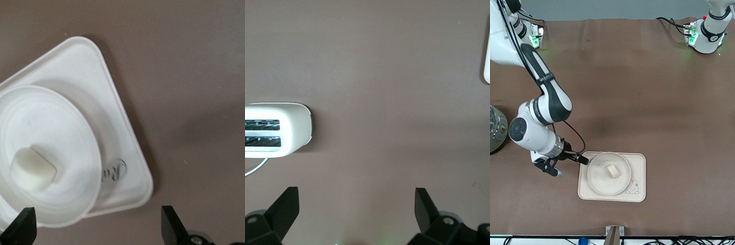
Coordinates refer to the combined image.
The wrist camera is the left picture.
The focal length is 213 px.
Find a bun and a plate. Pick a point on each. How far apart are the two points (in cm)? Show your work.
Bun: pixel (33, 168), depth ≈ 30.7 cm
Plate: pixel (6, 121), depth ≈ 32.8 cm
Offset across the image ≈ 8.6 cm
Depth offset = 32.8 - 30.7 = 2.1 cm
Straight-line distance = √(offset across the image² + depth offset²) = √(8.6² + 2.1²) = 8.9 cm
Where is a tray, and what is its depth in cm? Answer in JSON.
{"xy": [73, 61], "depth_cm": 26.7}
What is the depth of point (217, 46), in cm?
21.4
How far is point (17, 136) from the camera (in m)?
0.33
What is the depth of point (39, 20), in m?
0.28
